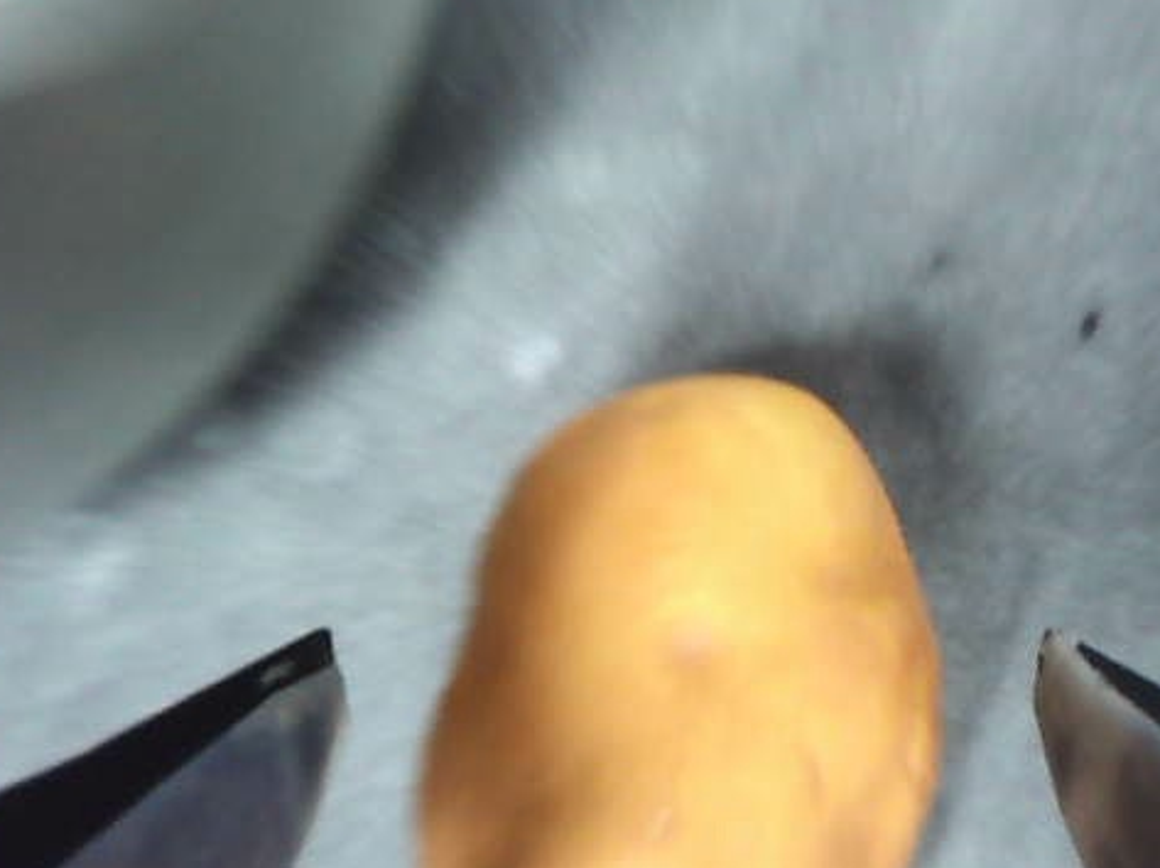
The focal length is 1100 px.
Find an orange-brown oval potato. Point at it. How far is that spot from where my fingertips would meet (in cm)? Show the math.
Where the fingertips would meet: pixel (690, 658), depth: about 13.4 cm
Orange-brown oval potato: pixel (685, 749), depth: about 11.9 cm
Ahead = object depth - fingertip depth = 11.9 - 13.4 = -1.5 cm
Right of the fingertips: about -0.1 cm
Down from the fingertips: about 0.7 cm
Total distance = sqrt(ahead^2 + right^2 + down^2) = sqrt((-1.5)^2 + (-0.1)^2 + 0.7^2) = 1.7 cm
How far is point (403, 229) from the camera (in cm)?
18.3
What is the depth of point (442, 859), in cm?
13.1
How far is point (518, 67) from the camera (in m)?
0.182
